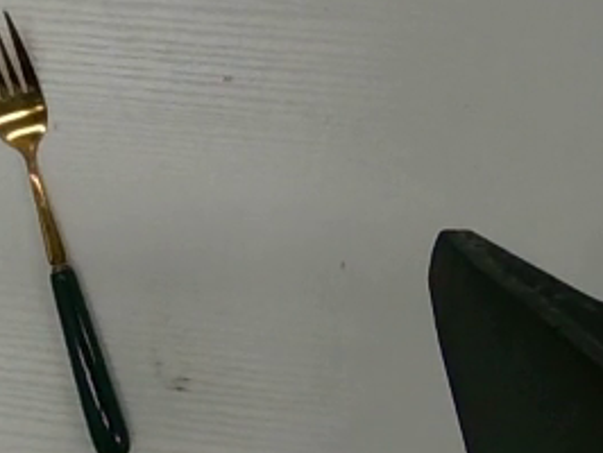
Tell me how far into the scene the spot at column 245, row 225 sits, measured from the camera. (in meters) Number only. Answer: 0.378
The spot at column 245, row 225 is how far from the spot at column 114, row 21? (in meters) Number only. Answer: 0.102
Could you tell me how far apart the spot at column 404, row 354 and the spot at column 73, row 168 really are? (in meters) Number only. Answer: 0.162
